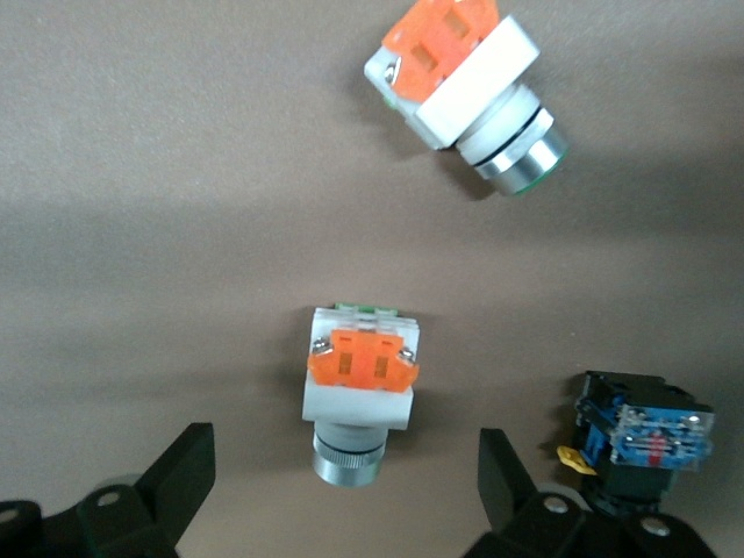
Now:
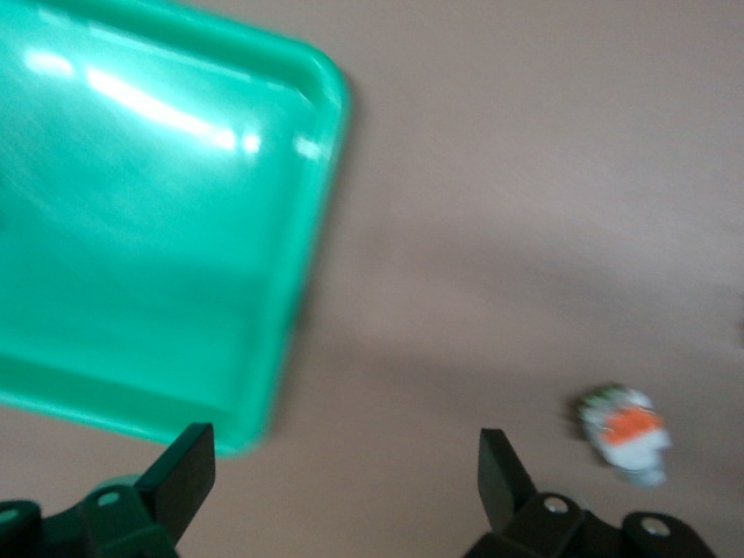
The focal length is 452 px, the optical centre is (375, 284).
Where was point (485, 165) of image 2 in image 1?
out of view
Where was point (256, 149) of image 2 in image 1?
out of view
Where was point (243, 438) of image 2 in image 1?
out of view
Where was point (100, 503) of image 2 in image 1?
on the gripper
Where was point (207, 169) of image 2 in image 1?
out of view
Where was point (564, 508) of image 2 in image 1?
on the gripper
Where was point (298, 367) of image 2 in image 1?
out of view
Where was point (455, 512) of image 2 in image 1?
[246, 379]
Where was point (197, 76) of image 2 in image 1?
out of view
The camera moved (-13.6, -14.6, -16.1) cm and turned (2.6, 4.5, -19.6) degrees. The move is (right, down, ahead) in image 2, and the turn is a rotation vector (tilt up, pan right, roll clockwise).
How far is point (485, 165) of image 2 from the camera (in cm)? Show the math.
Same point in image 1: out of view, so can't triangulate
Depth by eye ~ 27.5 cm
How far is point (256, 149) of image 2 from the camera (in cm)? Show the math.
Same point in image 1: out of view, so can't triangulate
Depth by eye ~ 26.8 cm
